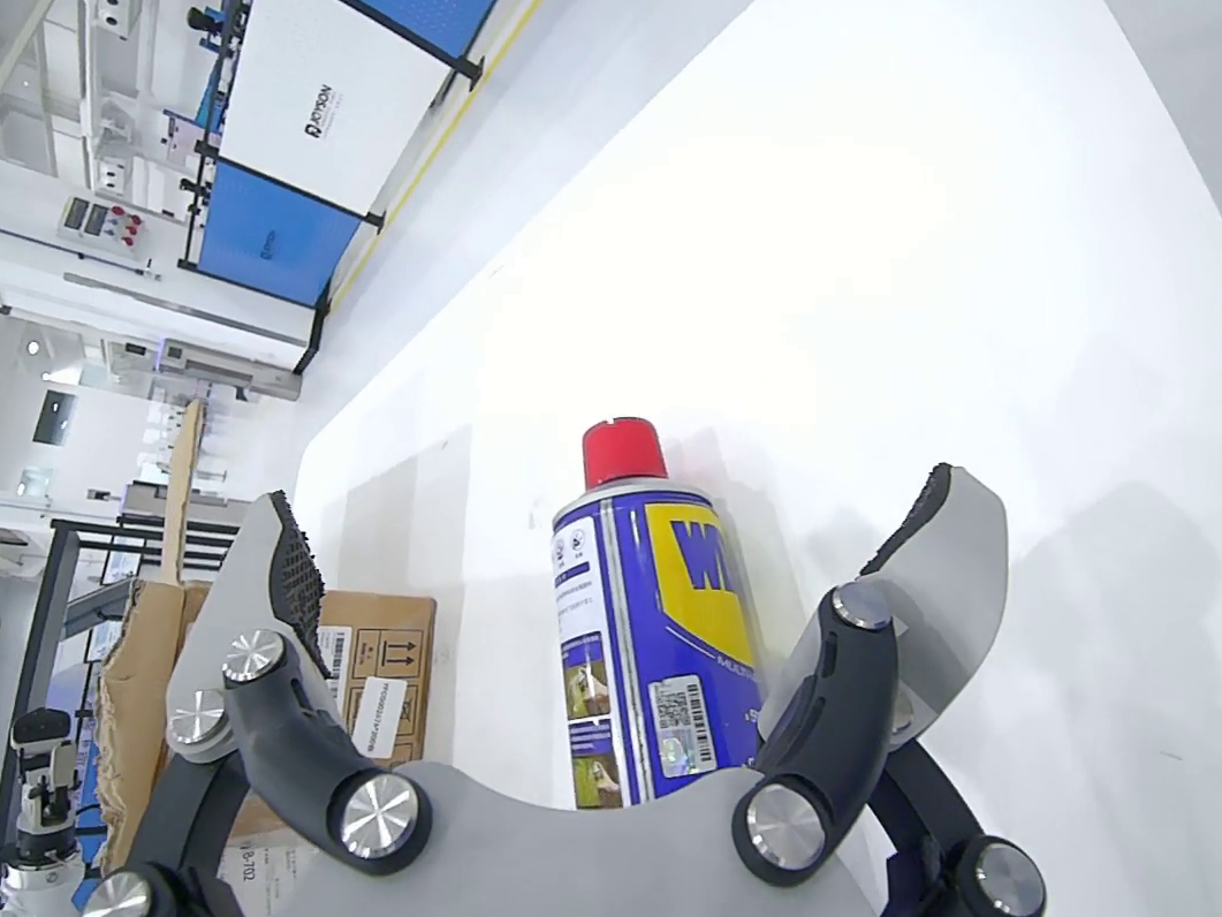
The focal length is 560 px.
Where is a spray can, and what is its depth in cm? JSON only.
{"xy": [650, 601], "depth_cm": 17.2}
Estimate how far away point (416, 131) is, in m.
3.284
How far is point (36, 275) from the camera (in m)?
3.416
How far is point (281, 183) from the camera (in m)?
3.317
